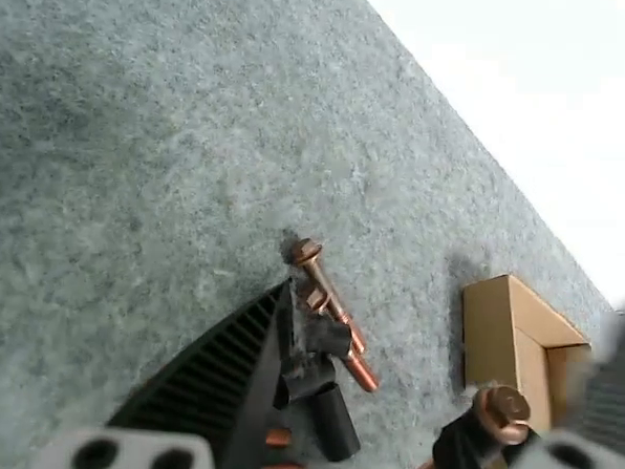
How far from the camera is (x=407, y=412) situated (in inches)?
11.11

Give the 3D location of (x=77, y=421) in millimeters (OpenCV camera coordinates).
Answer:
(-81, 64, 164)

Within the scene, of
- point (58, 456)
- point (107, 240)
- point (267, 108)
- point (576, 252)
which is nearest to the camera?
point (58, 456)

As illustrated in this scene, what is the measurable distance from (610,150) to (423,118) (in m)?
0.206

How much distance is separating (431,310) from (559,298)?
0.259m

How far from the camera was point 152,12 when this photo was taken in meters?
0.243

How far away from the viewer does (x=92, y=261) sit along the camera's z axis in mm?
184

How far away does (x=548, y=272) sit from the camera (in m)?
0.518

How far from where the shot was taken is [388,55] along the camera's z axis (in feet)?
1.348

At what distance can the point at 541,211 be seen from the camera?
1.815 ft

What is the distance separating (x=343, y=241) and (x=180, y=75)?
5.17 inches

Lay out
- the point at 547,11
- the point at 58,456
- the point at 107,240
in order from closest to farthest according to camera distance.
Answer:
the point at 58,456
the point at 107,240
the point at 547,11

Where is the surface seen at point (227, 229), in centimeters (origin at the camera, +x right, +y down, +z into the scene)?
(-4.2, -0.3, 23.3)

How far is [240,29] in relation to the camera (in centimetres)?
28.6

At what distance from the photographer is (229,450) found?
0.081 m

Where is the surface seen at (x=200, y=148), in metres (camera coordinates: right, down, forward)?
(-0.056, -0.043, 0.237)

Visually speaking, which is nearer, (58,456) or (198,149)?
(58,456)

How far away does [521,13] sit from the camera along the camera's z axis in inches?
15.51

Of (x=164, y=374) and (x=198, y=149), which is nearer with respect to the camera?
(x=164, y=374)

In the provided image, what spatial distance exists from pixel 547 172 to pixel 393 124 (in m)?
0.230

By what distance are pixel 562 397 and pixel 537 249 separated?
16.0 cm

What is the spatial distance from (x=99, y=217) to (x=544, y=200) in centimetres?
49.7
